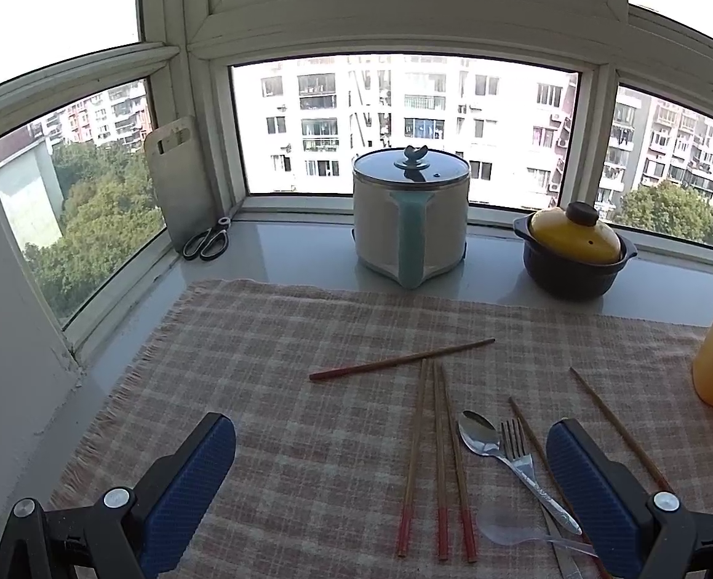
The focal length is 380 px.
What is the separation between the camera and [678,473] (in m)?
0.261

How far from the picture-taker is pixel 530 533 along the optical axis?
0.255 m

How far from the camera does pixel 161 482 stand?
2.89 inches

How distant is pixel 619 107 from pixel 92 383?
3.170 ft

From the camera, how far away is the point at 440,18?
493 millimetres

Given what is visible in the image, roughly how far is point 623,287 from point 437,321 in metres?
0.358

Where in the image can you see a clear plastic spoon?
(509, 533)

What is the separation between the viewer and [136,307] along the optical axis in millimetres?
544

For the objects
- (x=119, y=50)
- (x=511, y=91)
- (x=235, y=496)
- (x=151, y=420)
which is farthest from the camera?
(x=511, y=91)

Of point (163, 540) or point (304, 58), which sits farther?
point (304, 58)

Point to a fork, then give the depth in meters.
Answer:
(521, 465), 0.311 meters

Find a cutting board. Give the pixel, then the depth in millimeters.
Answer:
(177, 176), 617 millimeters

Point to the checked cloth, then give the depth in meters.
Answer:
(288, 391), 0.406 meters

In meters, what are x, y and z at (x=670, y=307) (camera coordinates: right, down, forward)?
(0.538, 0.022, 0.487)

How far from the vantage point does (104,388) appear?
408mm

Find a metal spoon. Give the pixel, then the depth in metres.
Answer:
(481, 437), 0.343 metres

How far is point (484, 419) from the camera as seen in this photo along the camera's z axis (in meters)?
0.361

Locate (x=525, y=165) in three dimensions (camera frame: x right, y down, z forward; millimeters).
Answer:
(321, -245, 654)

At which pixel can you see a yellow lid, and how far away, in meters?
(574, 256), 0.482 meters

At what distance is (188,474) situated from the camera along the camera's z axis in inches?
3.16

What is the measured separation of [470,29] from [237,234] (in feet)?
1.854

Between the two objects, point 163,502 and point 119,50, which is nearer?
point 163,502

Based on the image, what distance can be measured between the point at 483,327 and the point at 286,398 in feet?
0.866
